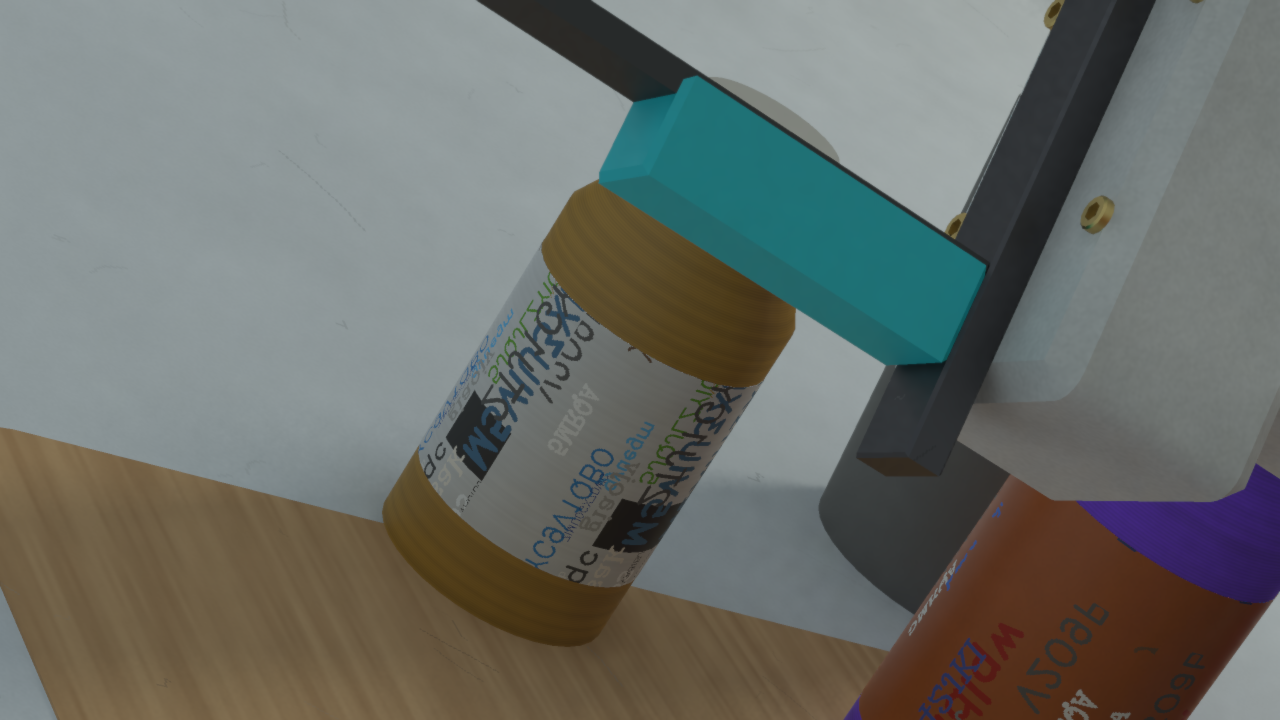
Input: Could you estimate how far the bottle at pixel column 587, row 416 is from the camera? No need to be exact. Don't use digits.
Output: Six hundred seventy-six millimetres.
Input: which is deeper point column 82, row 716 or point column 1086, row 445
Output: Point column 82, row 716.
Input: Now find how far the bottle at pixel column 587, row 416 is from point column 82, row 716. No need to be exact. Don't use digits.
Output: One hundred twenty-nine millimetres.
